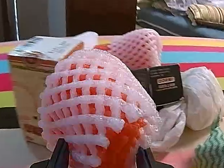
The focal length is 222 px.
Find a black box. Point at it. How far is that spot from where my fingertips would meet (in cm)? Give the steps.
Where the fingertips would meet: pixel (102, 148), depth ≈ 13.1 cm
Black box: pixel (164, 80), depth ≈ 21.6 cm
Ahead = object depth - fingertip depth = 21.6 - 13.1 = 8.5 cm
Right of the fingertips ≈ 6.2 cm
Down from the fingertips ≈ -4.5 cm
Total distance = √(ahead² + right² + down²) = √(8.5² + 6.2² + (-4.5)²) = 11.4 cm
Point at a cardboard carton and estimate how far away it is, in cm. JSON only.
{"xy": [29, 77], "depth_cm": 17.3}
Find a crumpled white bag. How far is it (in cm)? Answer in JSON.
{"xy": [203, 102], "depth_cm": 21.4}
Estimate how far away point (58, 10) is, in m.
1.51
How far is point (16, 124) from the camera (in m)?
0.24
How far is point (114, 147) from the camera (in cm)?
11.1
